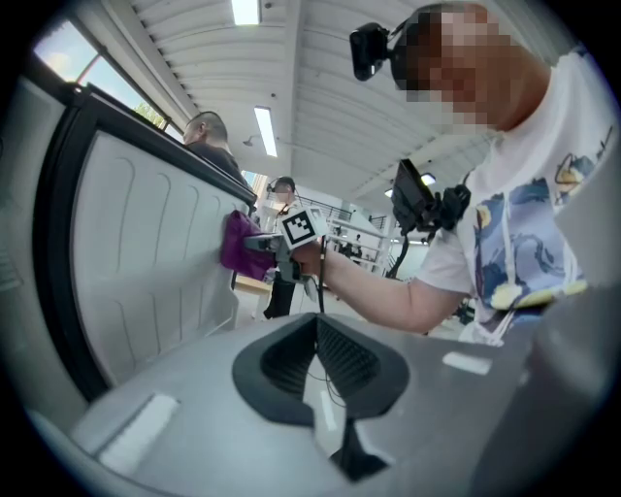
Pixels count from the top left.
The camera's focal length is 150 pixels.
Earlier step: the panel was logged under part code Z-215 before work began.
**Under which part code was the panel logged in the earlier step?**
The panel was logged under part code Z-215.

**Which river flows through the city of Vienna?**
The Danube flows through Vienna.

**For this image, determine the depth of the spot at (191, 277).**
about 0.22 m

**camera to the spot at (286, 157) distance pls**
about 2.84 m

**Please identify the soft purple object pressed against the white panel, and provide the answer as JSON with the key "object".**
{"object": "cloth"}

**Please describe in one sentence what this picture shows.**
A fisheye view from a gripper shows a person in a printed white T-shirt with a head-mounted device reaching towards a white panel with a black frame, while other people stand in the background of a bright indoor space.

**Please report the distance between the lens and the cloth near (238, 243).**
about 0.32 m

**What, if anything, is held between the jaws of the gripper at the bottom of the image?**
The jaws of the gripper in the foreground are not holding anything.

